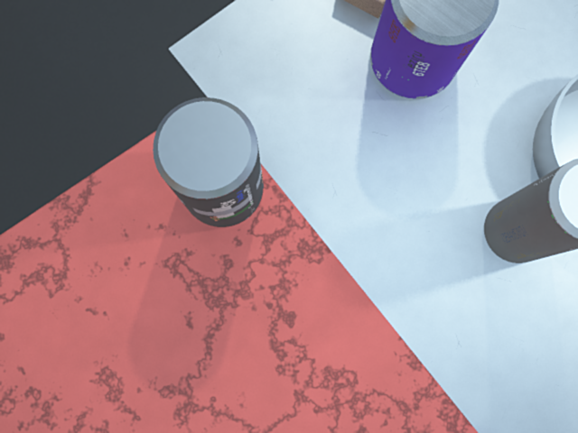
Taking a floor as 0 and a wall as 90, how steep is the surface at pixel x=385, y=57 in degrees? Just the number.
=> 90
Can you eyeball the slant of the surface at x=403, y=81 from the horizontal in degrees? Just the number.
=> 90
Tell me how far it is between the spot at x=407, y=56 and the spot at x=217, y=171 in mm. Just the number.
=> 170
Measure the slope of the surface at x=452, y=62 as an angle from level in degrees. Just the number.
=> 90
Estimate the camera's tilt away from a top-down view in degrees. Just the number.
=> 10
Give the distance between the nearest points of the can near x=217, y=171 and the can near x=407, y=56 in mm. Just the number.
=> 124
